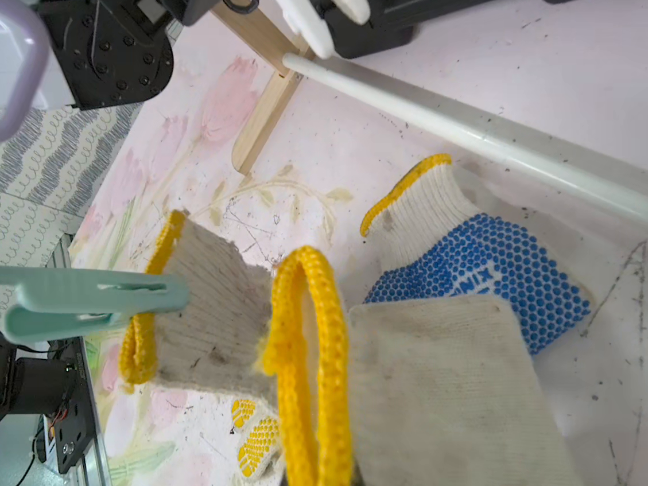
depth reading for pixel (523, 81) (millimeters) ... 238
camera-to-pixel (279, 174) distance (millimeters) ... 361
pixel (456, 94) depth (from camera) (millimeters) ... 265
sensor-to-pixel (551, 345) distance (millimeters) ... 195
